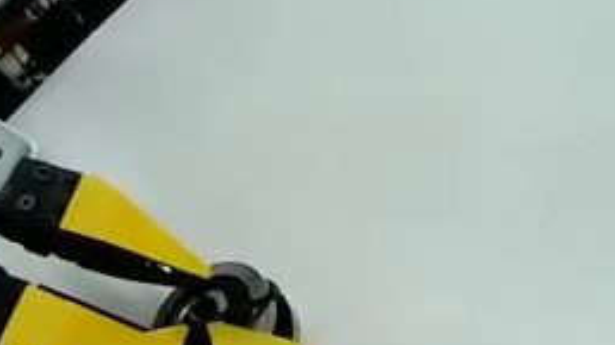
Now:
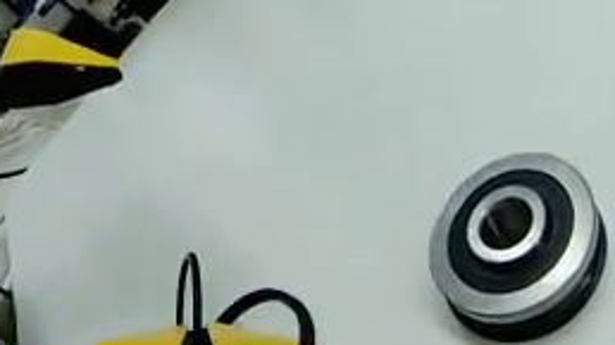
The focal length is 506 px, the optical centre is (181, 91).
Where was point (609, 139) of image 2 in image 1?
[334, 248]
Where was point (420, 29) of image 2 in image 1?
[221, 135]
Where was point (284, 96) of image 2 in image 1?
hidden
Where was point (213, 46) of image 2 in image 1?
[73, 128]
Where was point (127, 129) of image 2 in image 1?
out of view
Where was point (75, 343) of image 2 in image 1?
out of view
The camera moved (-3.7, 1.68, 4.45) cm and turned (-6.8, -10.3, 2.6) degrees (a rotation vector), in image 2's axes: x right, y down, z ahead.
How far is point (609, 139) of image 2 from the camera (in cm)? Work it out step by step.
In image 1: (334, 248)
Lens distortion: too large to triangulate
Depth by eye ≈ 9.8 cm
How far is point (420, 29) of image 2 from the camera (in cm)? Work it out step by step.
In image 1: (221, 135)
Lens distortion: too large to triangulate
Depth by eye ≈ 19.7 cm
